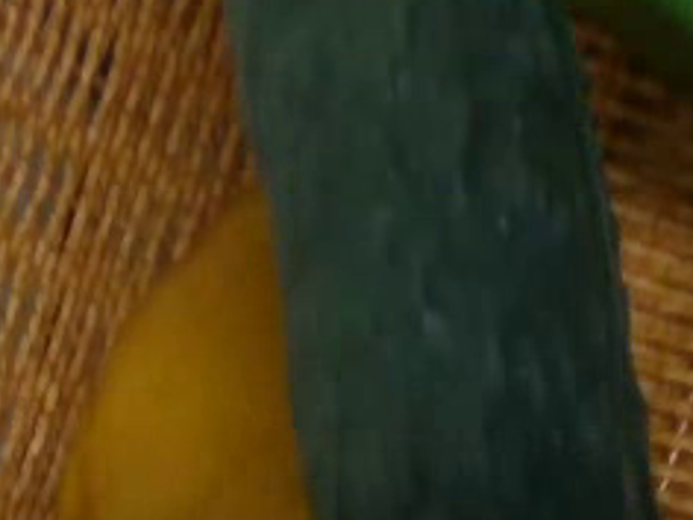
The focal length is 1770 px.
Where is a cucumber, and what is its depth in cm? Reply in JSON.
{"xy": [412, 77], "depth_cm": 16.7}
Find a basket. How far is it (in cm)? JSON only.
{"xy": [13, 139], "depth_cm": 29.9}
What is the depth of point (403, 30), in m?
0.168
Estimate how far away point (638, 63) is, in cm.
27.9
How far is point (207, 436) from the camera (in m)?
0.247
